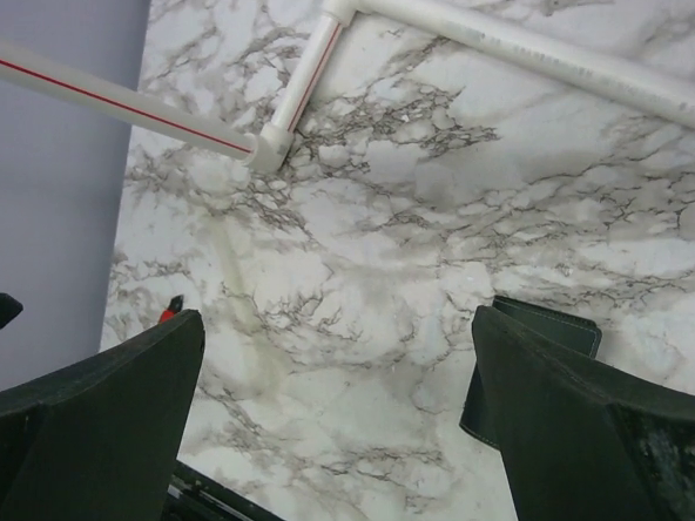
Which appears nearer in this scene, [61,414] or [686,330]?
[61,414]

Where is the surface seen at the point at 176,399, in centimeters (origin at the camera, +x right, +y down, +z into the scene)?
(-4.6, 3.8, 12.5)

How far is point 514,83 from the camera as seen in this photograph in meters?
0.364

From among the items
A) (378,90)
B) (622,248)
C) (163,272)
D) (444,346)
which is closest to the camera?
(622,248)

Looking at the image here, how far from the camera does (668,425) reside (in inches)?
2.18

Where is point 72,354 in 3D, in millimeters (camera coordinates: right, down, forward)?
(-425, 146, 713)

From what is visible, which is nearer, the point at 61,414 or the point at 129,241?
the point at 61,414

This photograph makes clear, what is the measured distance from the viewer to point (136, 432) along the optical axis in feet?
0.338

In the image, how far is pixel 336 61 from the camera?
471 millimetres

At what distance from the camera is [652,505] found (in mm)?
62

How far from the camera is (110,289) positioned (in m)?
0.673

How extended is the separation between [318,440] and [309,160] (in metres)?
0.279

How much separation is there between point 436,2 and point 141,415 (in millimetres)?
393

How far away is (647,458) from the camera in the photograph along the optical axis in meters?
0.060

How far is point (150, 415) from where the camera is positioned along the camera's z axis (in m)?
0.110

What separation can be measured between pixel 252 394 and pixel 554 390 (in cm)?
44.7

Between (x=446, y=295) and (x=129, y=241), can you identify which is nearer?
(x=446, y=295)

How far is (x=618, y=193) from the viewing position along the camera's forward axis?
316mm

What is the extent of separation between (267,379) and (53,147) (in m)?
0.468

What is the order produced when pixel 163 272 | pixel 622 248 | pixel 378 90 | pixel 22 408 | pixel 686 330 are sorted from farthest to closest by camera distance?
1. pixel 163 272
2. pixel 378 90
3. pixel 622 248
4. pixel 686 330
5. pixel 22 408

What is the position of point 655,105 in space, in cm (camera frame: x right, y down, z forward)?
(19.8, -10.0, 28.9)

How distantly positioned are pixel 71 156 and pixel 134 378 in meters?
0.694

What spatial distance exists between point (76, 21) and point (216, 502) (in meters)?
0.679
